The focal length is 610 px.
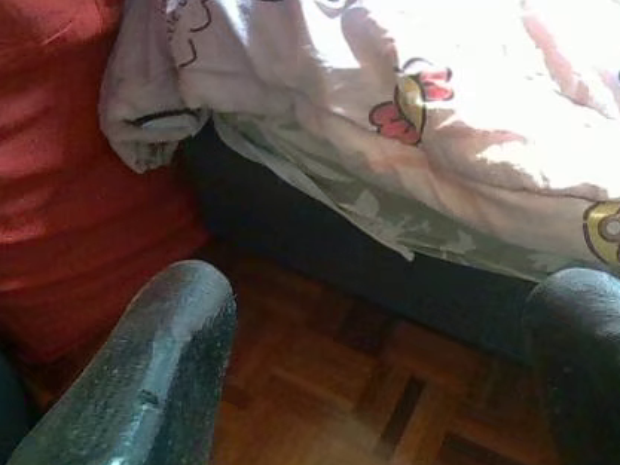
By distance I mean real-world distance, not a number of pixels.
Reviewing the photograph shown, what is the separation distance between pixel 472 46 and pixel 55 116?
0.458 meters

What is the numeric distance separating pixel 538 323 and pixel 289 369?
777 mm

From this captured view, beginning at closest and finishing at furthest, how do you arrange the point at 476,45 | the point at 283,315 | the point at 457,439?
the point at 476,45 < the point at 457,439 < the point at 283,315

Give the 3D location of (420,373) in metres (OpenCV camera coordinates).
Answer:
(0.155, 0.201, 0.834)

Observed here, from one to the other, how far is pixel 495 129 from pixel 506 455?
1.580ft

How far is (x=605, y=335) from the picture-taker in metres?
0.075

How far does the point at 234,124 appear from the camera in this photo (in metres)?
0.706

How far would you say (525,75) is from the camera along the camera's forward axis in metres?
0.536

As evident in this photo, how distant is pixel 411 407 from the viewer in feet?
2.664

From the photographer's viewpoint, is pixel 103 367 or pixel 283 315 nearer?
pixel 103 367

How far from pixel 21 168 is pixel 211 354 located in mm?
663

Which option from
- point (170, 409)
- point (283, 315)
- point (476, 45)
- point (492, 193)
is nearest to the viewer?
point (170, 409)

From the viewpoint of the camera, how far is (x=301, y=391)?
832mm

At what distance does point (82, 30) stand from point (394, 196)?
0.375 meters

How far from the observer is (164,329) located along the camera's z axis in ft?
0.248

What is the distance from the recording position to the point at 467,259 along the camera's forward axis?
65.7cm

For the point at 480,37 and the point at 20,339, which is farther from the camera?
the point at 20,339

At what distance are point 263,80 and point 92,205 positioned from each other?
1.009 ft

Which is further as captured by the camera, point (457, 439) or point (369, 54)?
point (457, 439)

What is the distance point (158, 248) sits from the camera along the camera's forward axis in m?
0.894

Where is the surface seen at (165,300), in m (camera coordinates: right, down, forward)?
(-0.021, 0.010, 0.085)

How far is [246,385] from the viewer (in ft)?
2.757

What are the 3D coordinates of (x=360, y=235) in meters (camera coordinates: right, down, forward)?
(0.062, 0.004, 0.747)
